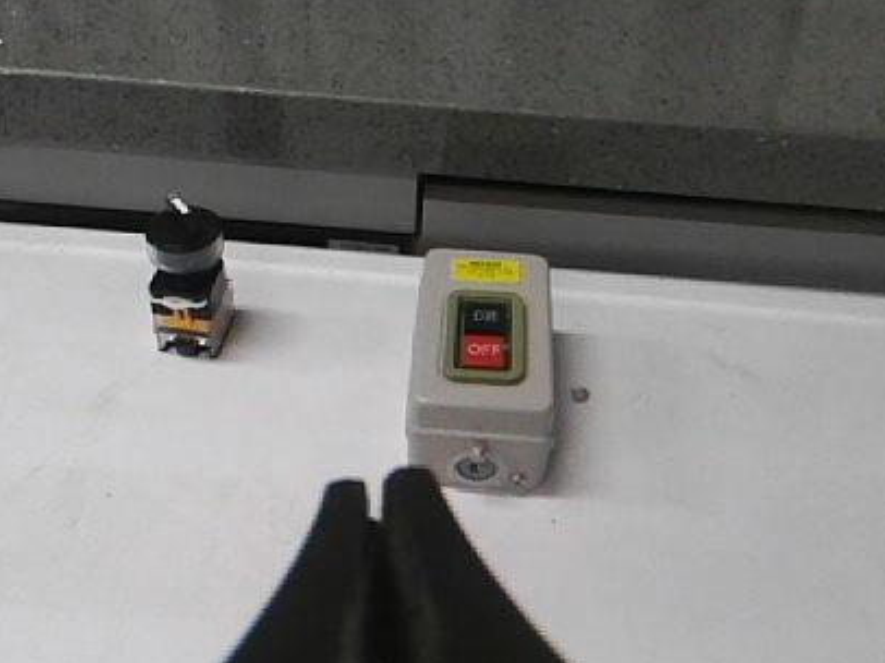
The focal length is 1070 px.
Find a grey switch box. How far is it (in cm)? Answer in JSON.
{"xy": [480, 404], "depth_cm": 41.5}
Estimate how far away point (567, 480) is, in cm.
44.9
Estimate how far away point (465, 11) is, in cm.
58.1
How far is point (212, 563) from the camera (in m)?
0.416
